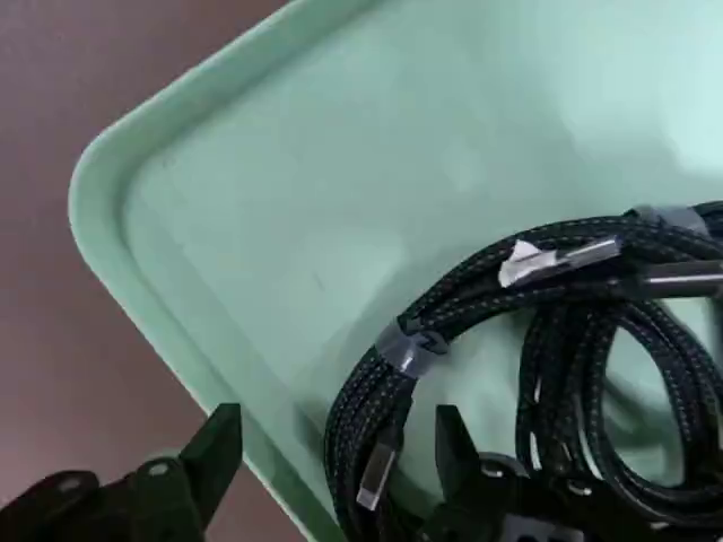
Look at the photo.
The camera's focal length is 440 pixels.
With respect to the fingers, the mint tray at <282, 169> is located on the left.
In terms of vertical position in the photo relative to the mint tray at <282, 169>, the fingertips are further down.
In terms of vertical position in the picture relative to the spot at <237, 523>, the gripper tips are further up.
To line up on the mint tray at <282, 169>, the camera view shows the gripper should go up.
